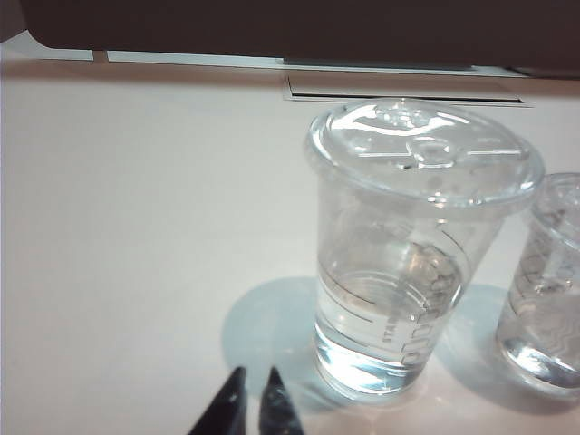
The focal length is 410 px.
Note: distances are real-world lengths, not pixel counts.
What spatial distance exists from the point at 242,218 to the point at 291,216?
45mm

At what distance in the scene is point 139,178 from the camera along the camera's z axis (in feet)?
1.352

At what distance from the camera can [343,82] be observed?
696 millimetres

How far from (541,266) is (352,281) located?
0.106 meters

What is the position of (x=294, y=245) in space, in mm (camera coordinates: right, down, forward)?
(-3, 22, 342)

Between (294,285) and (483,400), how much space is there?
0.456 ft

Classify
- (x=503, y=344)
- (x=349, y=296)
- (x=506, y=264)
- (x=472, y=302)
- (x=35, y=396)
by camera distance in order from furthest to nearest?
(x=506, y=264), (x=472, y=302), (x=503, y=344), (x=35, y=396), (x=349, y=296)

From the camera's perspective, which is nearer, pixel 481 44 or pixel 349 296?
pixel 349 296

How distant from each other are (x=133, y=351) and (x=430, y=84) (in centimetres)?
64.5

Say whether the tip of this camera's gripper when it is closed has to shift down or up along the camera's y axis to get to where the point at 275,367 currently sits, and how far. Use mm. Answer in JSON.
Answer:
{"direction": "down", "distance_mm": 52}

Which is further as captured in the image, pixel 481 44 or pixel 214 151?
pixel 481 44

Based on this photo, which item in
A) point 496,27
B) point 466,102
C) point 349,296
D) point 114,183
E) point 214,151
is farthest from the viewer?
point 496,27

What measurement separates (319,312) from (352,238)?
0.069 metres

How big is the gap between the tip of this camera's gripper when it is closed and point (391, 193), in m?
0.077

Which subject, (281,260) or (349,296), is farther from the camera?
(281,260)

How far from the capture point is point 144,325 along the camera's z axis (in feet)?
0.873

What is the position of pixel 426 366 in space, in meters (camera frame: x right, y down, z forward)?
(0.079, 0.092, 0.255)

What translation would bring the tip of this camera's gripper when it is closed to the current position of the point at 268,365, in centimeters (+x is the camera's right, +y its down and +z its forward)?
(-0.8, 5.1, 15.4)

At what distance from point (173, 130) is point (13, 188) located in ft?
0.601

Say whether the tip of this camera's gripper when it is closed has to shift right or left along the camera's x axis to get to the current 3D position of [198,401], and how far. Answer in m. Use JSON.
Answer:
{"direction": "left", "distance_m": 0.046}

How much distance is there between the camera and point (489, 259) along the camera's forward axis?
343 mm

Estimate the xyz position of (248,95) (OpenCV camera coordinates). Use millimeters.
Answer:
(-74, -185, 620)

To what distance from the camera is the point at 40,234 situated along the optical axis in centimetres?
33.3

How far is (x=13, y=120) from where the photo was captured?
0.499 meters

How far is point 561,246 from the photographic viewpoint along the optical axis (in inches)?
7.61

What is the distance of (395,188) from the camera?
14.0cm

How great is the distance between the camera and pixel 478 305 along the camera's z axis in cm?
29.9
